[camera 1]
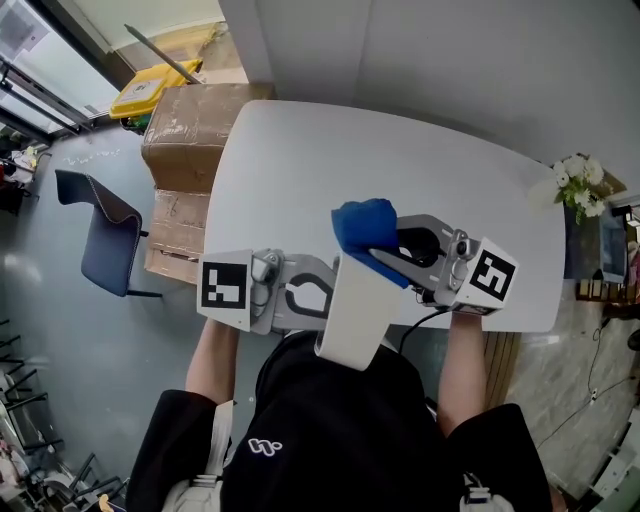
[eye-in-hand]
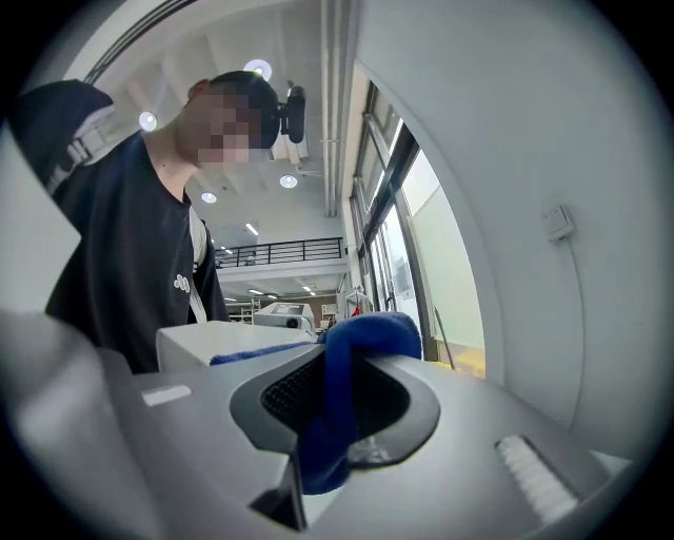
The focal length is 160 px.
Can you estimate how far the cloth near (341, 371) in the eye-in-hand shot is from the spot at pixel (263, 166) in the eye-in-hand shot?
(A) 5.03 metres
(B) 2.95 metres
(A) 5.03 metres
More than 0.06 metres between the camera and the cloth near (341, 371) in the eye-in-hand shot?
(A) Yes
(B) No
(A) Yes
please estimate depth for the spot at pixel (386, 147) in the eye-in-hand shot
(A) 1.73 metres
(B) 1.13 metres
(A) 1.73 metres
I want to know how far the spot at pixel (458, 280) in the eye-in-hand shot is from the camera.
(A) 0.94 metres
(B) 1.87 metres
(A) 0.94 metres
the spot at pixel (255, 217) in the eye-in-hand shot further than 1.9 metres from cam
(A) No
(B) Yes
(B) Yes
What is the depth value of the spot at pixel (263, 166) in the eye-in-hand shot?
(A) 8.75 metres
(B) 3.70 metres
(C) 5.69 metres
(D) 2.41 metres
(B) 3.70 metres
